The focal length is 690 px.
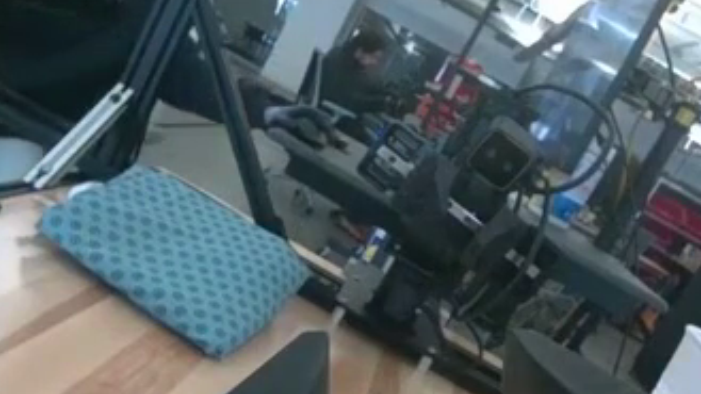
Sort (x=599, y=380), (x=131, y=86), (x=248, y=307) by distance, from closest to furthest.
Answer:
1. (x=599, y=380)
2. (x=248, y=307)
3. (x=131, y=86)

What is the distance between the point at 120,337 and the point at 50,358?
0.070 metres

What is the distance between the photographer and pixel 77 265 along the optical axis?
56.8 cm

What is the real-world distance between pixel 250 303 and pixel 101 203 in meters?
0.158

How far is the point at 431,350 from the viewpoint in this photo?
753 mm

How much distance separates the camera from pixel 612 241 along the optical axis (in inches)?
67.49

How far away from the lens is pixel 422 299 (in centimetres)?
75.5

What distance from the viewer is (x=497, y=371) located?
0.799m

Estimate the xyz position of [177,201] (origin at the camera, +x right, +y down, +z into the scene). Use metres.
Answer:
(-0.165, 0.005, 0.661)

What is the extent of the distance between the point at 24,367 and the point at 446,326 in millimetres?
516

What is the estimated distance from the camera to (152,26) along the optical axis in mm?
758

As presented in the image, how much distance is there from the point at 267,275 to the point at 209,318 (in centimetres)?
9.1

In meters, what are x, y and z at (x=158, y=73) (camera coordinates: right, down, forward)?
(-0.211, -0.135, 0.770)

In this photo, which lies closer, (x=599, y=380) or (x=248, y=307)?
(x=599, y=380)

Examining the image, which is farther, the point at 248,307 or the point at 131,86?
the point at 131,86

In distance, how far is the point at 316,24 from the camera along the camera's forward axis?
4.874 metres

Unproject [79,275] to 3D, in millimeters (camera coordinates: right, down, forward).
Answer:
(-217, 64, 550)

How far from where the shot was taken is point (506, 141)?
61.3 cm

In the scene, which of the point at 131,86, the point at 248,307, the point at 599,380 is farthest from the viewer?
the point at 131,86

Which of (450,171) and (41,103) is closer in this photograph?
(450,171)

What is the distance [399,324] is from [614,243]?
1127mm

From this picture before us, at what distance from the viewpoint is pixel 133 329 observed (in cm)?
51.8

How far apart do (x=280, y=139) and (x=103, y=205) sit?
2.438 feet
